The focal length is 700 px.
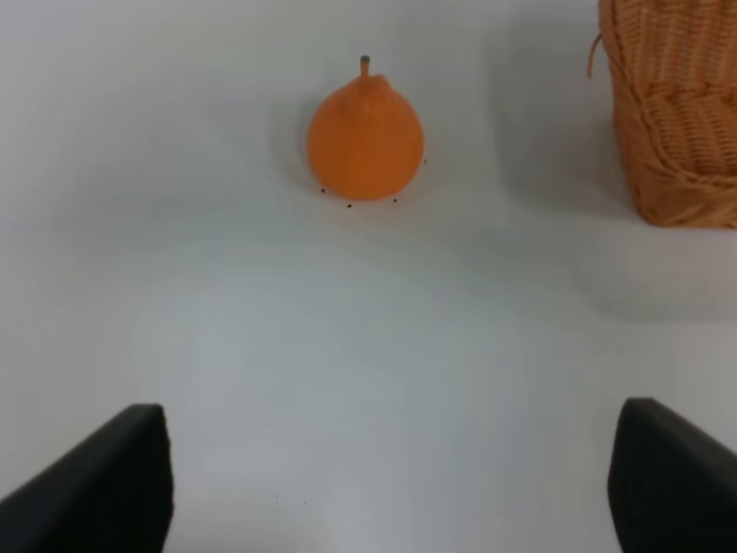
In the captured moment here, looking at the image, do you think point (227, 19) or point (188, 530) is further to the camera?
point (227, 19)

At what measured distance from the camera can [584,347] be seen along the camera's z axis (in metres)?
0.450

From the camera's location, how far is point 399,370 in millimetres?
444

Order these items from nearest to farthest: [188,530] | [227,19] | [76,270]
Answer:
1. [188,530]
2. [76,270]
3. [227,19]

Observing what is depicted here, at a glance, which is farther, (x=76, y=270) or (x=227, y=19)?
(x=227, y=19)

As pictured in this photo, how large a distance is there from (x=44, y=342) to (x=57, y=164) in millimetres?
147

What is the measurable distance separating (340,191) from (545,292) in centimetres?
15.8

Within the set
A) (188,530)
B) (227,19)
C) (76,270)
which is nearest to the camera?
(188,530)

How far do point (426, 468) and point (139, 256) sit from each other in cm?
24.3

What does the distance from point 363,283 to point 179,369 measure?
0.132m

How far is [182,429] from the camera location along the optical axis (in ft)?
1.408

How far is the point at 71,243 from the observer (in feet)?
1.625

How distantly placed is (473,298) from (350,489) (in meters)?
0.147

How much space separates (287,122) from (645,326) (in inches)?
11.77

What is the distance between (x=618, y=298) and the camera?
466mm

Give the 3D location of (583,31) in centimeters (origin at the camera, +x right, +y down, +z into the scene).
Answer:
(17.9, -19.9, 58.5)

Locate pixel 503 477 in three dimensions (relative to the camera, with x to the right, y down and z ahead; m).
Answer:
(0.080, 0.120, 0.411)

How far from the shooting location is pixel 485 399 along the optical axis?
0.435m

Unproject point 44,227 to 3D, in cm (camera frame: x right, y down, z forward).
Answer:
(-23.0, -3.2, 50.3)

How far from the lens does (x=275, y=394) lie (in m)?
0.438

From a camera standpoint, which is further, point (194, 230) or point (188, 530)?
point (194, 230)

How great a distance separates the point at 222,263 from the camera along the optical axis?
48.6 centimetres

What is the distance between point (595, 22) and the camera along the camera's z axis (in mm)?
590
